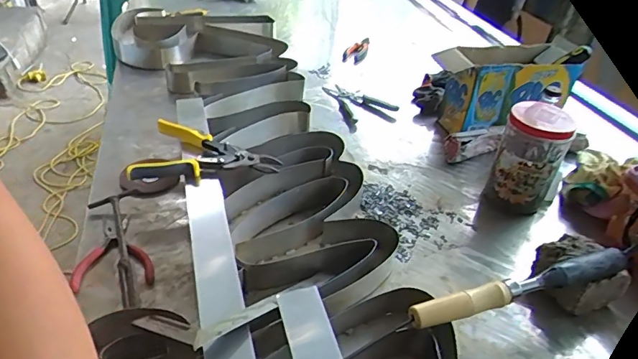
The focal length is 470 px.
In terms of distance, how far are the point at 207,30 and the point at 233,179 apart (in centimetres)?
76.7

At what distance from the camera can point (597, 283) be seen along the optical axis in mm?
609

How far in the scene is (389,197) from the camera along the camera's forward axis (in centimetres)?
82.8

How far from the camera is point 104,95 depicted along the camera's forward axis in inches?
102.97

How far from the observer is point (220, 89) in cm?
101.5

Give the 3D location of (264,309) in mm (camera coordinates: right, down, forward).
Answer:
(-63, 150, 541)

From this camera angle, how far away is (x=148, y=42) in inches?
45.19

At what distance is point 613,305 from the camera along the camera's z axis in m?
0.670

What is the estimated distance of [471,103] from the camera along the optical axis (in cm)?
96.0

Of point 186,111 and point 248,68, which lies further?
point 248,68

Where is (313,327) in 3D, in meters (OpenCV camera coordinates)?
(-0.006, 0.170, 0.541)

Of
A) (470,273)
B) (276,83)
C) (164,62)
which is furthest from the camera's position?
(164,62)

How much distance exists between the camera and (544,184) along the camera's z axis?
0.792 meters

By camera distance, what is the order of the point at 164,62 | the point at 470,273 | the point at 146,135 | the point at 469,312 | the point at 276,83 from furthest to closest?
1. the point at 164,62
2. the point at 276,83
3. the point at 146,135
4. the point at 470,273
5. the point at 469,312

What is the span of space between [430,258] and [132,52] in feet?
2.923

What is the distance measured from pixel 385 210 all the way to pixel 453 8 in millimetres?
1335

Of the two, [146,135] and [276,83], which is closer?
[146,135]

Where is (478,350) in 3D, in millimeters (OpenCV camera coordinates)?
(201, 215, 588)

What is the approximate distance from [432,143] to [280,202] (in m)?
0.416

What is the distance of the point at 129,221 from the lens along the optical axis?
0.731 metres

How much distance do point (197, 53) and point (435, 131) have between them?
0.648m

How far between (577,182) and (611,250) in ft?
0.922

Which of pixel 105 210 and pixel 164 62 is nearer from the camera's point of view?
pixel 105 210
